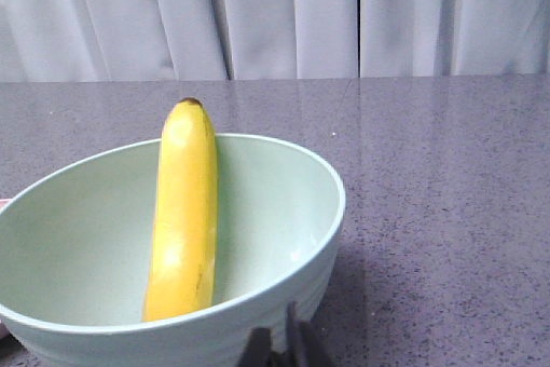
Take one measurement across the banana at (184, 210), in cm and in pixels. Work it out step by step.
Actual span ≈ 3.7 cm
Opposite edges: (155, 208), (215, 214)
Span in pixels = sqrt((215 - 155)^2 + (214 - 208)^2) = 60 px
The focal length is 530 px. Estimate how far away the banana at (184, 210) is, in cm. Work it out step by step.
Depth = focal length * actual span / span in pixels = 530 * 3.7 / 60 = 32.7 cm
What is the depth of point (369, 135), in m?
0.59
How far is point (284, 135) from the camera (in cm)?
61.5
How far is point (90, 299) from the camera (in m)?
0.34
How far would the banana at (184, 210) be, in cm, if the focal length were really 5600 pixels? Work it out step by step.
Depth = focal length * actual span / span in pixels = 5600 * 3.7 / 60 = 345.3 cm
